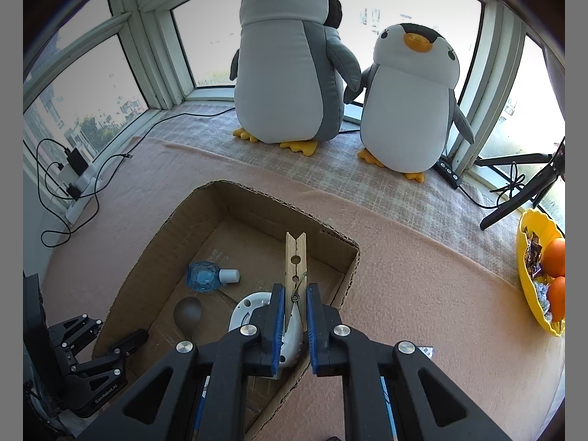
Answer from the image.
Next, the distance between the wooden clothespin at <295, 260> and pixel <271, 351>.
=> About 2.7 inches.
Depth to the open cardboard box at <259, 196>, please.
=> About 7.1 inches.
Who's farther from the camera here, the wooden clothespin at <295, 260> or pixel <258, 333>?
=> The wooden clothespin at <295, 260>.
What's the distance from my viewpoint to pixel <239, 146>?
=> About 12.4 inches.
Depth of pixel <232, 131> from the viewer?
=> About 13.5 inches.
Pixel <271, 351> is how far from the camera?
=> About 2.6 inches.
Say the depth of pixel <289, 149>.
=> About 11.9 inches.
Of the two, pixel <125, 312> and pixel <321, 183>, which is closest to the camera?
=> Pixel <125, 312>.
